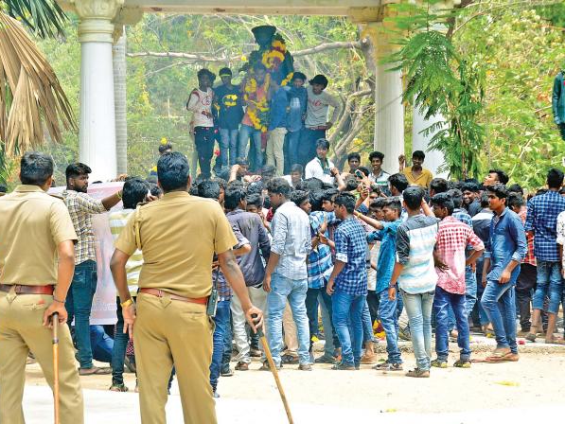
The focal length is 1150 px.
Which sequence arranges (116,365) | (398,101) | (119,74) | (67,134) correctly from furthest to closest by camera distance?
(67,134)
(119,74)
(398,101)
(116,365)

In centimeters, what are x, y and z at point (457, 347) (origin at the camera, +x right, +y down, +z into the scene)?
(201, 156, 1318)

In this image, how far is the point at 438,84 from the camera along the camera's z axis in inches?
591

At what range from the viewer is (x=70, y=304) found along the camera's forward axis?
10.8m

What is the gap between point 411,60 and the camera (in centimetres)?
1538

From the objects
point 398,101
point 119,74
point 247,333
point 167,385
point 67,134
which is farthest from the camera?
point 67,134

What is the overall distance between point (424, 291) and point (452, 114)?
5450mm

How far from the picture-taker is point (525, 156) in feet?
71.9

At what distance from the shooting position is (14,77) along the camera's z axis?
1792 centimetres

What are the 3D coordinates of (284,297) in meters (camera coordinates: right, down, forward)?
(0.02, 0.84, 11.23)

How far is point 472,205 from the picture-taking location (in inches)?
537

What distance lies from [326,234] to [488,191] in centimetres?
187

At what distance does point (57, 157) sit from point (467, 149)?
34.7 m

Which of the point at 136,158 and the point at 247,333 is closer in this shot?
the point at 247,333

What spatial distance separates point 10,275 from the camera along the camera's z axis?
6.90 meters

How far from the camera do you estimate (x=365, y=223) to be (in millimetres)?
12074

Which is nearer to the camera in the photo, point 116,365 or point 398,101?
point 116,365

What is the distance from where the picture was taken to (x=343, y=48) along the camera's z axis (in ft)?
100

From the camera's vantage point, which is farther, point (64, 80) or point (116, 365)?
point (64, 80)

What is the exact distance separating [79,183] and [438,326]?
3.84m

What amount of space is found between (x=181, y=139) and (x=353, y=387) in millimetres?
42856

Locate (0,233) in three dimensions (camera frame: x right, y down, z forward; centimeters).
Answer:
(-172, 13, 697)

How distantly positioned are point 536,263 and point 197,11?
9151 mm
